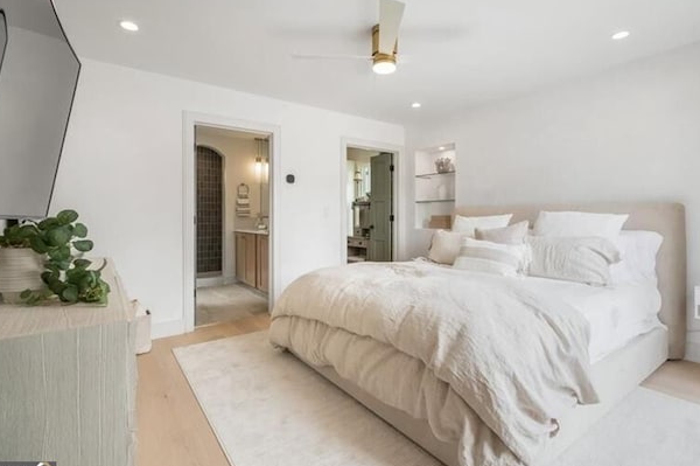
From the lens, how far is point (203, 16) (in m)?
2.26

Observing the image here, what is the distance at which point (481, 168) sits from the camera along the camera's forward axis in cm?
401

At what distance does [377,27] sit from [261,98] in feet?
6.23

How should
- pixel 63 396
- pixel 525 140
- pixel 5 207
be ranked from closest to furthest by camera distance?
pixel 63 396 → pixel 5 207 → pixel 525 140

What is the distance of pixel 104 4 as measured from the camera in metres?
2.14

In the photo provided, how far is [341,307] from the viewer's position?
1.99m

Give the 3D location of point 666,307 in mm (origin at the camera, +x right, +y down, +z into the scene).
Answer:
(2458, 579, 2522)

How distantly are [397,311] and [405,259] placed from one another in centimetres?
348

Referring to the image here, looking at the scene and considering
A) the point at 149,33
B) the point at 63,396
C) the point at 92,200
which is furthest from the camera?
the point at 92,200

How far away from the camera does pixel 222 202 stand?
578 centimetres

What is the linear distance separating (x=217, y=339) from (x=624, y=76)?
433 cm

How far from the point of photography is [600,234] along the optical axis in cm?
258

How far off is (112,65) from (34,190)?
2350 mm

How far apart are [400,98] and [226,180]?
336 centimetres

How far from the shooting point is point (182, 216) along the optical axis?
10.9 ft

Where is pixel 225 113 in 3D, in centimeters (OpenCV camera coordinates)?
(-130, -124, 353)

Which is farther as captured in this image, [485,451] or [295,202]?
[295,202]

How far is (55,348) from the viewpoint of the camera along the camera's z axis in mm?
721

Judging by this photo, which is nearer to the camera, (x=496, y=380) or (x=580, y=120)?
(x=496, y=380)

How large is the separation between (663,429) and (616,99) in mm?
2621

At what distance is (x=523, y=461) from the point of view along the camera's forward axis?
1199mm

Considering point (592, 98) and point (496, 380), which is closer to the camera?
point (496, 380)

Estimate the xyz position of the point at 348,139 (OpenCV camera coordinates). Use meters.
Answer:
(-0.02, -1.24, 4.43)
